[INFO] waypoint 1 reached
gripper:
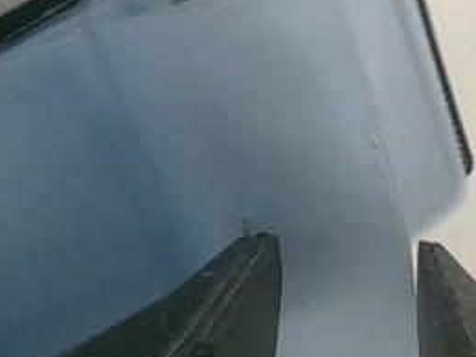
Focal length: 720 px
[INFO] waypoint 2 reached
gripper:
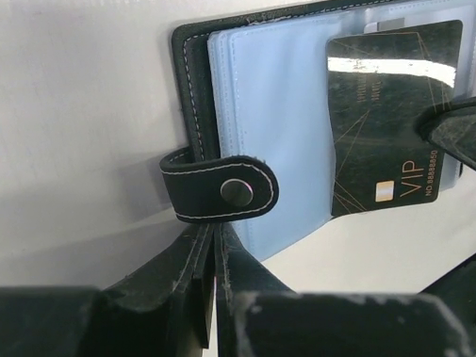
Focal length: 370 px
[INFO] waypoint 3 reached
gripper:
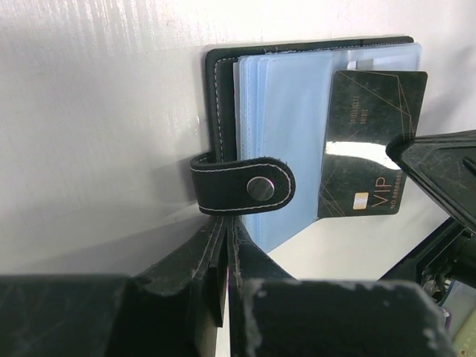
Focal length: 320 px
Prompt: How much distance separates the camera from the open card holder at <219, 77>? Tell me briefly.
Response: About 118mm.

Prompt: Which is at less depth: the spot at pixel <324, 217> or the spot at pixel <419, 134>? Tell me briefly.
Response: The spot at pixel <324, 217> is the nearer one.

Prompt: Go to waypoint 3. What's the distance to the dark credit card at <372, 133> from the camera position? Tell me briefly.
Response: Roughly 167mm from the viewpoint.

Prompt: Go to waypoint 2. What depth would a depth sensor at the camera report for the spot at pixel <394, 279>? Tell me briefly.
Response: Approximately 255mm.

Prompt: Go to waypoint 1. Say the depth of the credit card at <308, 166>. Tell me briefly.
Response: Depth: 143mm.

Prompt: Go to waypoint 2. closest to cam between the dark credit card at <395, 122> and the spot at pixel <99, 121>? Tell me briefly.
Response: The spot at pixel <99, 121> is nearer.

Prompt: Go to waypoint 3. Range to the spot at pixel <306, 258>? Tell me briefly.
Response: 206mm or so.

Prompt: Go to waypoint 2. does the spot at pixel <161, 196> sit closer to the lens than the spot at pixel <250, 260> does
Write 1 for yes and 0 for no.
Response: 0

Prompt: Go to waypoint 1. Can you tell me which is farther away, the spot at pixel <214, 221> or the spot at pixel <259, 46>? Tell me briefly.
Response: That would be the spot at pixel <214, 221>.

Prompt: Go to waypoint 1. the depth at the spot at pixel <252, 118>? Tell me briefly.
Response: About 141mm from the camera.

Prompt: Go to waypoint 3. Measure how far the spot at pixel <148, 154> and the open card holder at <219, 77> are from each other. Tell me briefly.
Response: It's about 39mm.

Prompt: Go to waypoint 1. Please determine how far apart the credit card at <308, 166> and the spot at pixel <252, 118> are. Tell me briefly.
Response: I'd say 14mm.

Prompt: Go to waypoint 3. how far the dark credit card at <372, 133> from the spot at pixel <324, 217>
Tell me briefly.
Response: Roughly 53mm.

